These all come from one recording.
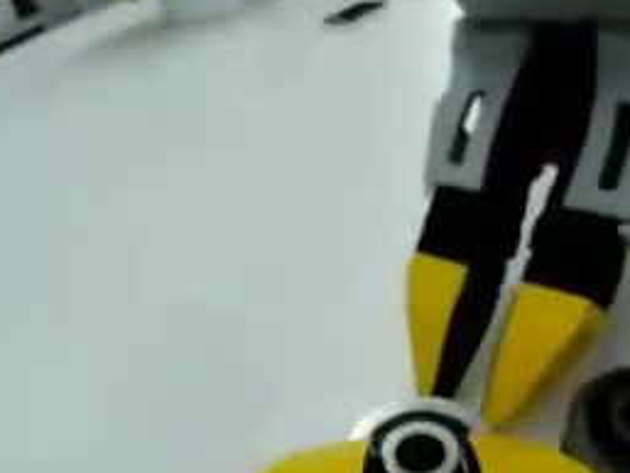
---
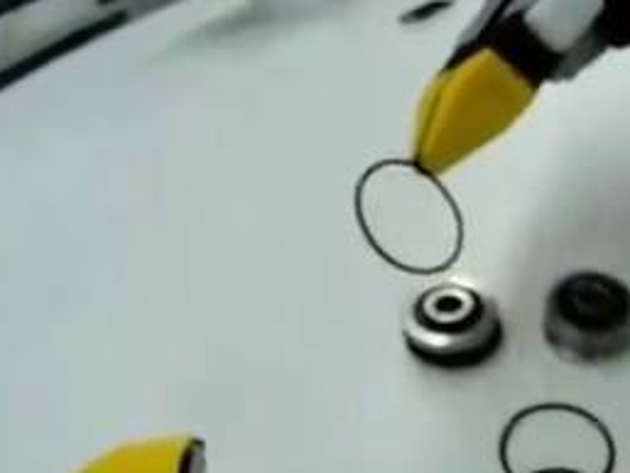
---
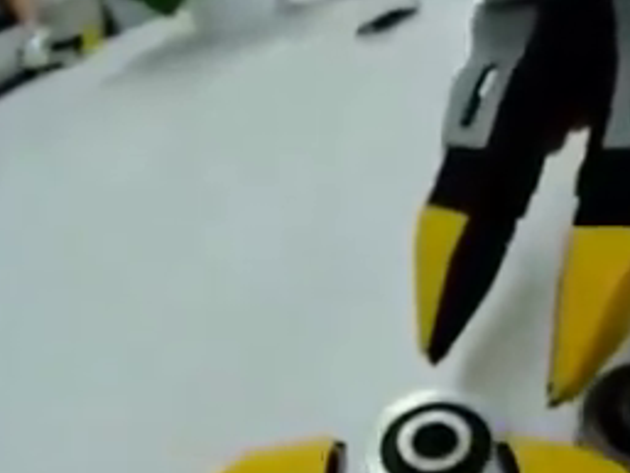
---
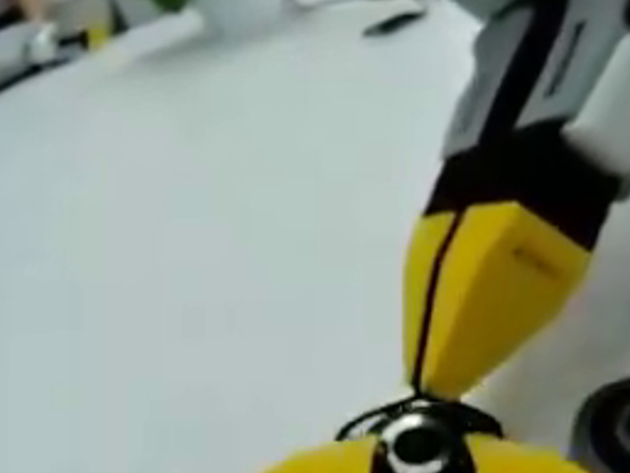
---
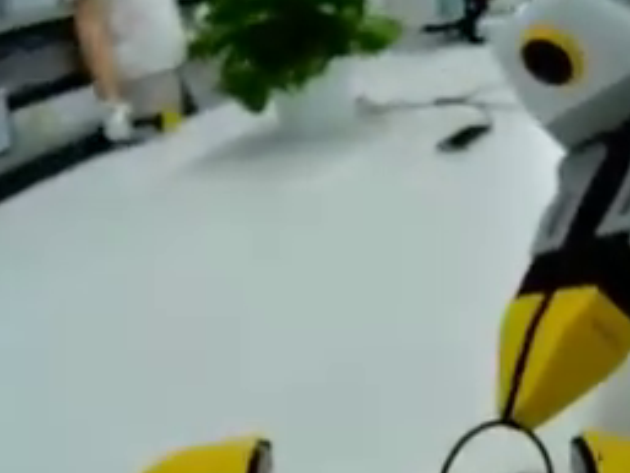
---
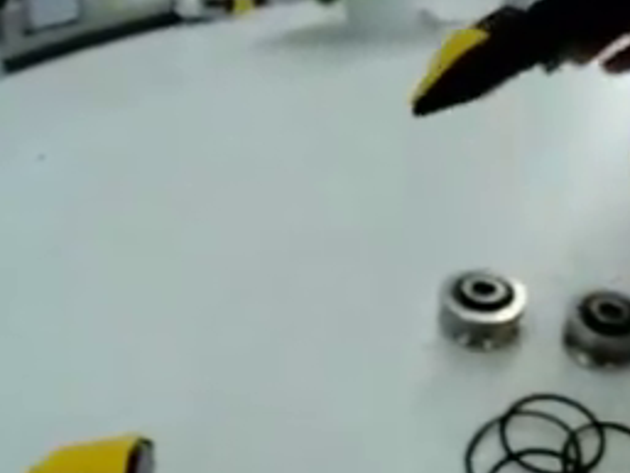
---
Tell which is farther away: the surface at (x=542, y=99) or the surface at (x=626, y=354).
surface at (x=542, y=99)
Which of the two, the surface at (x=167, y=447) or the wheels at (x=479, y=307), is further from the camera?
wheels at (x=479, y=307)
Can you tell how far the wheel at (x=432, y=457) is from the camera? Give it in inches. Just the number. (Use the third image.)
5.1
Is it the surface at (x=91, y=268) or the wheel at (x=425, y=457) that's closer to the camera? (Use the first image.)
wheel at (x=425, y=457)
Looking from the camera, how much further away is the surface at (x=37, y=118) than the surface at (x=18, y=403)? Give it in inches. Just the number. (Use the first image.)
11.7
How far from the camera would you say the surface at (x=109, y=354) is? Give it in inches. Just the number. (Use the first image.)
7.8
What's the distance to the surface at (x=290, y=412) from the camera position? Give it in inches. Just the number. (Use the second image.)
8.3
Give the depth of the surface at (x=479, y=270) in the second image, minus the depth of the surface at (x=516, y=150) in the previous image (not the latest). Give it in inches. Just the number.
-14.3
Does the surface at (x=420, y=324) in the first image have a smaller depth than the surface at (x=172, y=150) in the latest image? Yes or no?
Yes.
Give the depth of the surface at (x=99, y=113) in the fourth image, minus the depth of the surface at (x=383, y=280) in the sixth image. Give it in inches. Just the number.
10.8
